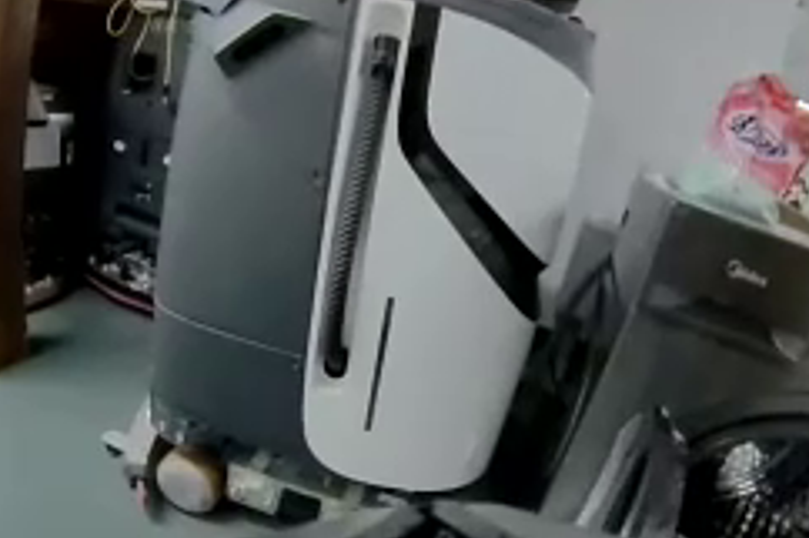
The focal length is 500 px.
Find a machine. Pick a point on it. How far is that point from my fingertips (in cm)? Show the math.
Where the fingertips would meet: pixel (442, 492), depth ≈ 11.0 cm
Machine: pixel (379, 131), depth ≈ 68.9 cm
Ahead = object depth − fingertip depth = 68.9 − 11.0 = 57.9 cm
Right of the fingertips ≈ -4.8 cm
Down from the fingertips ≈ -23.5 cm
Distance = √(ahead² + right² + down²) = √(57.9² + (-4.8)² + (-23.5)²) = 62.7 cm
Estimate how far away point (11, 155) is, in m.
1.000
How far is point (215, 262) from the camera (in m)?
0.779
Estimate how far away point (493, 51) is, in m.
0.655
